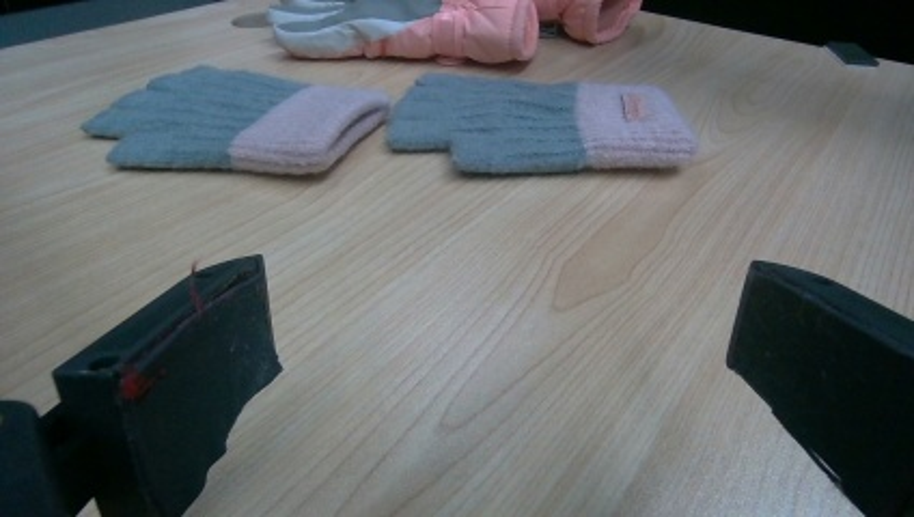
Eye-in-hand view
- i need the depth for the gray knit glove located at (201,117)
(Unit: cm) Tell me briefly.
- Close to 25.4 centimeters.
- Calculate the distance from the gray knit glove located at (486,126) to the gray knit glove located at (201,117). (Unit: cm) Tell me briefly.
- About 15.5 centimeters.
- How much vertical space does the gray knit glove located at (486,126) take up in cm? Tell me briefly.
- I'd say 1.6 centimeters.
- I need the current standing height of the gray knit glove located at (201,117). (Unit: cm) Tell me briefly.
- It's 1.8 centimeters tall.
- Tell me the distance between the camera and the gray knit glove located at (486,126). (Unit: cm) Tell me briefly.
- Roughly 24.5 centimeters.
